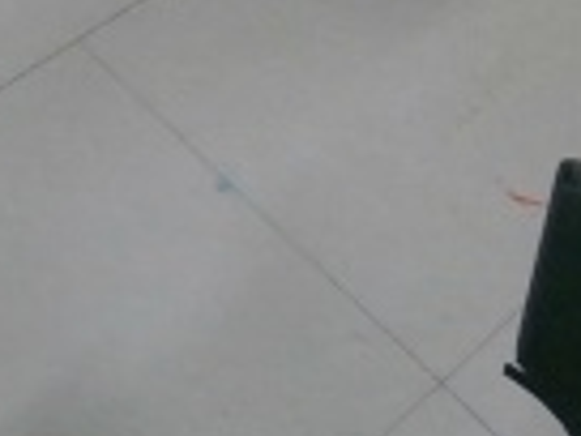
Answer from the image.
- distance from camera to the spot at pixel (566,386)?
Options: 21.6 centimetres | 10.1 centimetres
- 10.1 centimetres
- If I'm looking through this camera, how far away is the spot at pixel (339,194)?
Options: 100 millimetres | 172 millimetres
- 172 millimetres
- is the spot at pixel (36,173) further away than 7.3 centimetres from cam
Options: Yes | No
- Yes
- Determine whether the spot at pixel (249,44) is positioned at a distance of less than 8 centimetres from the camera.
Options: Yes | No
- No
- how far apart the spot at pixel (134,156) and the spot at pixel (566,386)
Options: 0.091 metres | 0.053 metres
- 0.091 metres
